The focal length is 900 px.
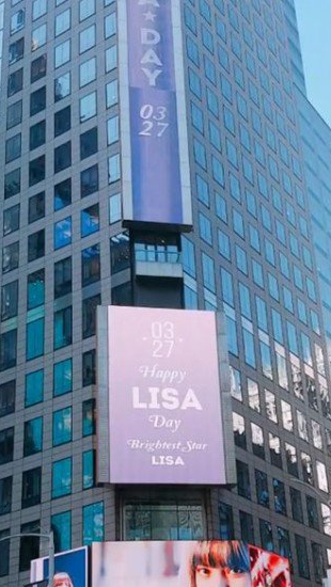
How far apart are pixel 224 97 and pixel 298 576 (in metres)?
36.8

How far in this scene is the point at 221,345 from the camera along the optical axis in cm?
5165

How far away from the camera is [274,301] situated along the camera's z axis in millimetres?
69051

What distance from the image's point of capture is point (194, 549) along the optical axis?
44.8 meters

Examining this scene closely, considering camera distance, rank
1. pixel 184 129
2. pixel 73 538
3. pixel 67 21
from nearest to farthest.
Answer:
pixel 73 538 → pixel 184 129 → pixel 67 21

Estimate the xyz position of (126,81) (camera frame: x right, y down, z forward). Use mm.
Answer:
(-2335, -12936, 57373)

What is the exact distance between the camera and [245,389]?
5811cm

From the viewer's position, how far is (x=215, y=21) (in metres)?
73.6

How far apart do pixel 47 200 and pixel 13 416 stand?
14.9 metres

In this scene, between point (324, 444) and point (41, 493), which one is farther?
point (324, 444)

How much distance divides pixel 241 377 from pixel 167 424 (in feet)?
38.8

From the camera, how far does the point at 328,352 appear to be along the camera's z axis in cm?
7828

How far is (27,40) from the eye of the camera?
69.7 metres

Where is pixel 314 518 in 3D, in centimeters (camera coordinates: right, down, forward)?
(1064, 1604, 6250)

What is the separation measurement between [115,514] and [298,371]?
2724 cm

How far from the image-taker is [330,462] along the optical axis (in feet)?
232

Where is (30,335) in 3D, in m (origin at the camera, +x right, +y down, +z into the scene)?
(-8.42, 2.67, 56.75)

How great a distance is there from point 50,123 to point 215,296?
55.4 feet

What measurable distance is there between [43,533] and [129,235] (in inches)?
723

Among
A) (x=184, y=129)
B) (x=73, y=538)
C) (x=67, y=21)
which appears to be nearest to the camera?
(x=73, y=538)

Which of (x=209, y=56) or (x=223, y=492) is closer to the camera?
(x=223, y=492)

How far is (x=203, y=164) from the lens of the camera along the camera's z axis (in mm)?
64076

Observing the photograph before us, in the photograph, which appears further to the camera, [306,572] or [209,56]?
[209,56]
